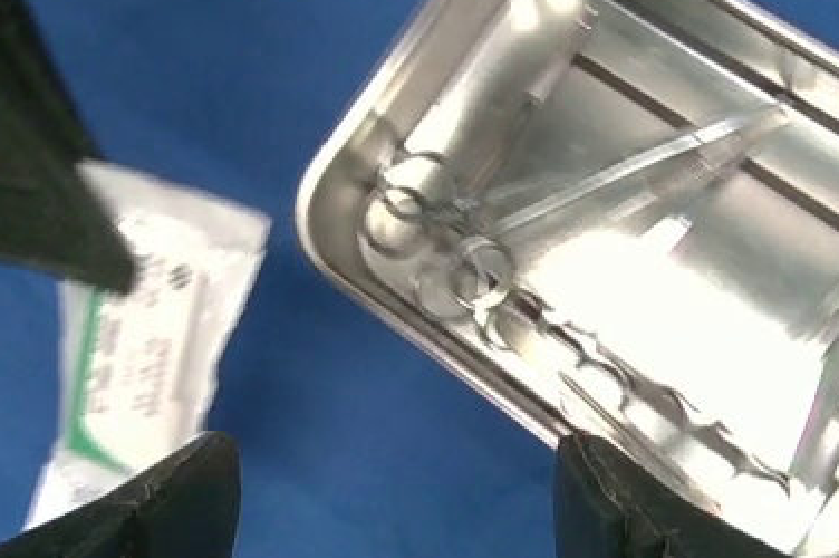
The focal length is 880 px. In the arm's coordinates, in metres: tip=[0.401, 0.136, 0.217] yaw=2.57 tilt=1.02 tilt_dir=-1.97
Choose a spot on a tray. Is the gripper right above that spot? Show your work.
Tray: pixel (393, 97)
Going straight down, the gripper lands at: (543, 452)
Offset right in the picture ≈ -0.051 m
Offset up in the picture ≈ 0.134 m
Picture right, in the arm's axes = (cos(yaw), sin(yaw)) = (cos(2.57), sin(2.57)) = (-0.841, 0.541)
Picture up, in the arm's axes = (-sin(yaw), cos(yaw)) = (-0.541, -0.841)
Move = offset right × picture right + offset up × picture up = -0.051 × (-0.841, 0.541) + 0.134 × (-0.541, -0.841) = (-0.030, -0.140) m
Goal = tip + move = (0.401, 0.136) + (-0.030, -0.140) = (0.371, -0.004) m
Length of the move = √((-0.030)² + (-0.140)²) = 0.143 m
Lined up (within 0.02 m)? 0.143 ≥ 0.02, so no
